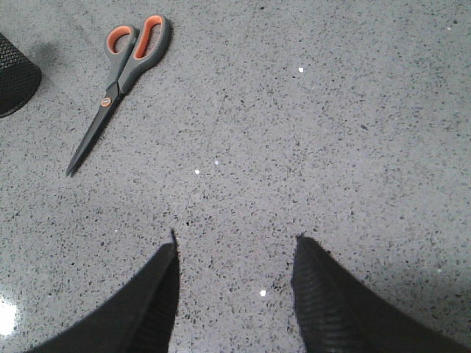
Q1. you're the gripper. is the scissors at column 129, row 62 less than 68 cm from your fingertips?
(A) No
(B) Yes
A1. B

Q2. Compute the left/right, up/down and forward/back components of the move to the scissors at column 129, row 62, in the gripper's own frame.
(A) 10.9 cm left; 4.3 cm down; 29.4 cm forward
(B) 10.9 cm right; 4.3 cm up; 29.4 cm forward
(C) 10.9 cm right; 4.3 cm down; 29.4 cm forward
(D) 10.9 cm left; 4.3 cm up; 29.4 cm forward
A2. D

